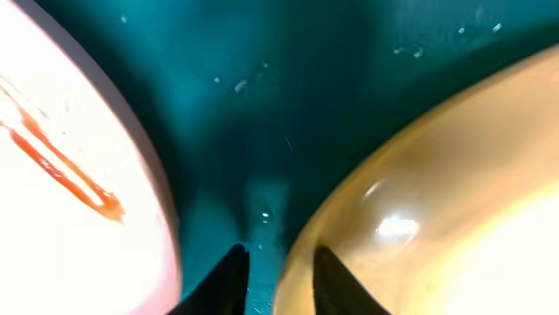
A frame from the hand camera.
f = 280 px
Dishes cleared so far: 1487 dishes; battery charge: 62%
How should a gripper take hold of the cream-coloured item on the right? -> Gently pinch its rim and keep it level.
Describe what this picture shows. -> Two pale, rounded dishes, one white with orange-red streaks and one cream, sit on a teal surface dotted with small specks, with black gripper tips at the bottom.
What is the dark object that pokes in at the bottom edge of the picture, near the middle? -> It is the pair of black tips of the gripper holding the camera.
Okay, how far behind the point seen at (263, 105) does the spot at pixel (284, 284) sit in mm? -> 21 millimeters
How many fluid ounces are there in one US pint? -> 16 fluid ounces
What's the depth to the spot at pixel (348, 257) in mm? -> 92 millimeters
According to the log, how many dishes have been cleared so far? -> 1487 dishes
